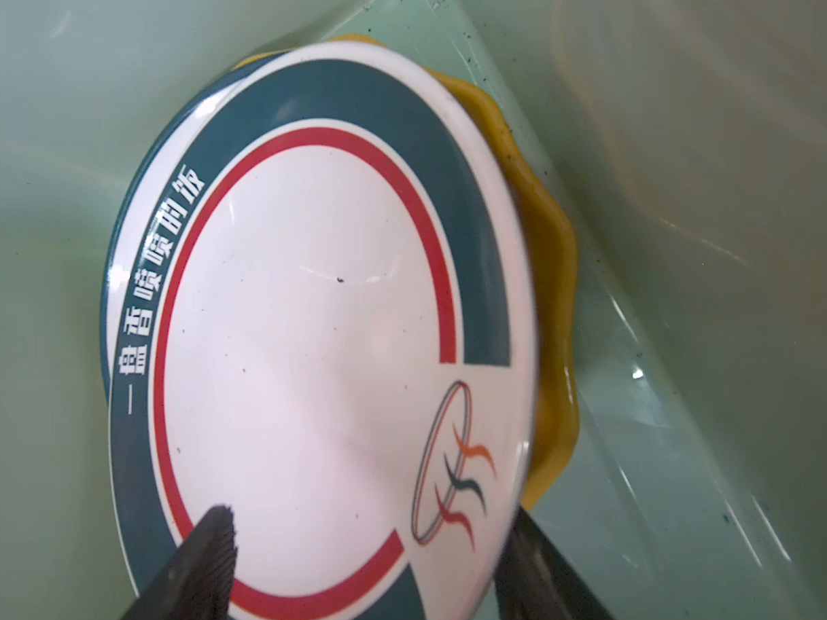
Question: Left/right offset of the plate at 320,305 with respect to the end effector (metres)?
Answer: left: 0.01 metres

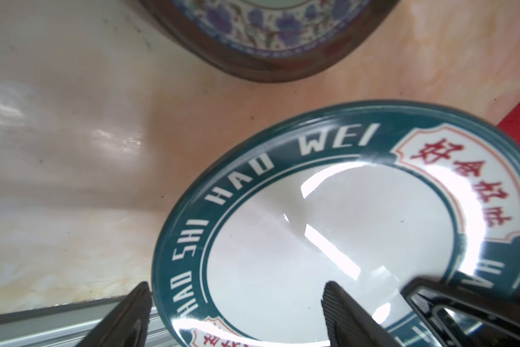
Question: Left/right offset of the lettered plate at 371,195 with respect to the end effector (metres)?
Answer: right: 0.06 metres

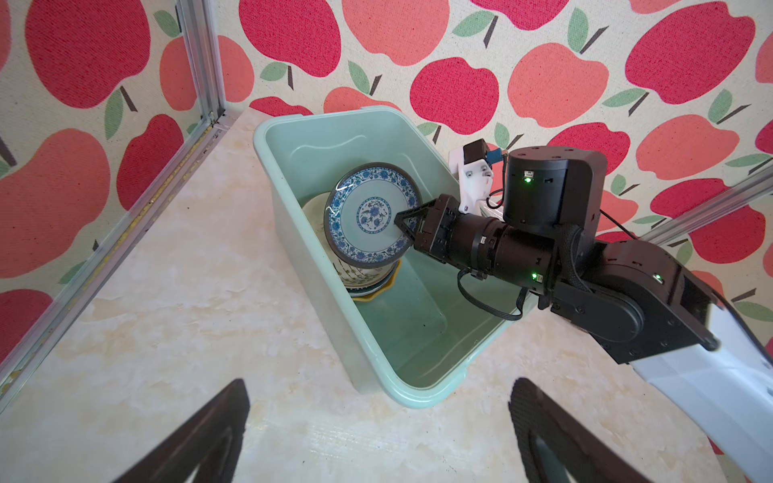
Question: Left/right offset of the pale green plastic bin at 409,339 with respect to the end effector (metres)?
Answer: right: 0.05 metres

